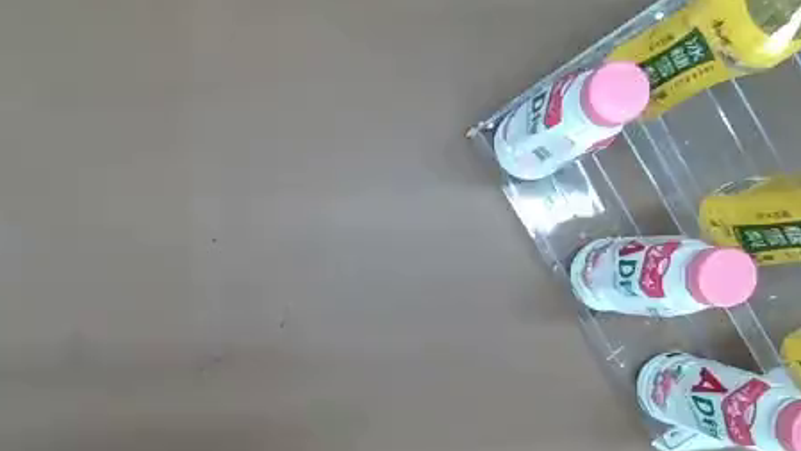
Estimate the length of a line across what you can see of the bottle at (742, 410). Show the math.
Real span ≈ 5.4 cm
Endpoints: (731, 444), (754, 375)
Span in the image = sqrt((754 - 731)^2 + (444 - 375)^2) = 73 px
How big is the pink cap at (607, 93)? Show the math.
Real span ≈ 4.1 cm
Endpoints: (582, 93), (648, 93)
Span in the image = 648 - 582 = 66 px
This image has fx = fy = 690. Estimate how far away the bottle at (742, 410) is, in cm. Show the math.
Depth = focal length * real span / span in the image = 690 * 5.4 / 73 = 51.0 cm
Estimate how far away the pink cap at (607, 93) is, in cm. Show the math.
Depth = focal length * real span / span in the image = 690 * 4.1 / 66 = 42.9 cm
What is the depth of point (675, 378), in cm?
58.3
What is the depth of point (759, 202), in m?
0.47
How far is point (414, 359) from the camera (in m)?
0.65
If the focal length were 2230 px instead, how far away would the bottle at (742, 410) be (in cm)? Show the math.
Depth = focal length * real span / span in the image = 2230 * 5.4 / 73 = 165.0 cm
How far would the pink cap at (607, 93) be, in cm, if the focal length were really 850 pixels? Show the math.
Depth = focal length * real span / span in the image = 850 * 4.1 / 66 = 52.8 cm
